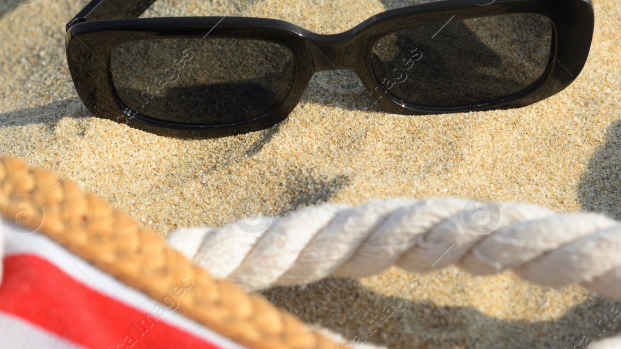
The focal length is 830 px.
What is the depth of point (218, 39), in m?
0.212
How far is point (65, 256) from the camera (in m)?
0.155
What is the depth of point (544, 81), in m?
0.222
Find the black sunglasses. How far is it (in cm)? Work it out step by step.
Position in the image: (289, 56)
Edges: (66, 48), (589, 4)
Size in the image = √((589 - 66)² + (48 - 4)²) = 525 px
Physical size ≈ 14.0 cm
Distance = focal length · physical size / size in the image = 830 · 14.0 / 525 = 22.1 cm
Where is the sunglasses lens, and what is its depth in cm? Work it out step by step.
Position in the image: (464, 59)
Edges: (375, 74), (550, 47)
Size in the image = √((550 - 375)² + (74 - 47)²) = 177 px
Physical size ≈ 4.7 cm
Distance = focal length · physical size / size in the image = 830 · 4.7 / 177 = 22.0 cm
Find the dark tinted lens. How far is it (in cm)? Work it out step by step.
Position in the image: (203, 77)
Edges: (111, 76), (294, 77)
Size in the image = √((294 - 111)² + (77 - 76)²) = 183 px
Physical size ≈ 4.8 cm
Distance = focal length · physical size / size in the image = 830 · 4.8 / 183 = 21.8 cm
